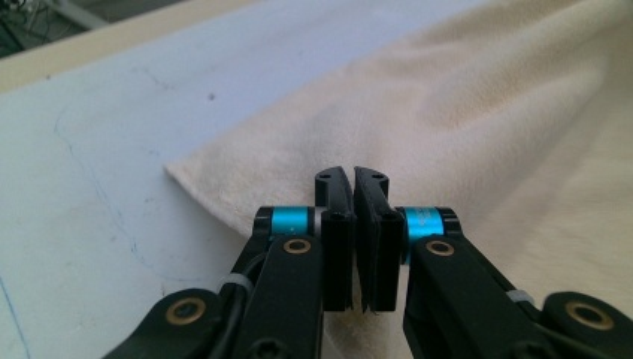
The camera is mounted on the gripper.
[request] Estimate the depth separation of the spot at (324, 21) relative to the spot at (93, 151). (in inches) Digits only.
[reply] 4.0
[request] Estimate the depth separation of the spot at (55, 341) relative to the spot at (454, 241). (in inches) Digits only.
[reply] 2.5
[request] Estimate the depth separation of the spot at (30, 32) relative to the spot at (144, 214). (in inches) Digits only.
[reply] 46.2
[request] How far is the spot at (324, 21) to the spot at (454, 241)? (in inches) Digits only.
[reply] 10.9
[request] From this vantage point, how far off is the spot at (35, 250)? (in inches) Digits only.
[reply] 6.3
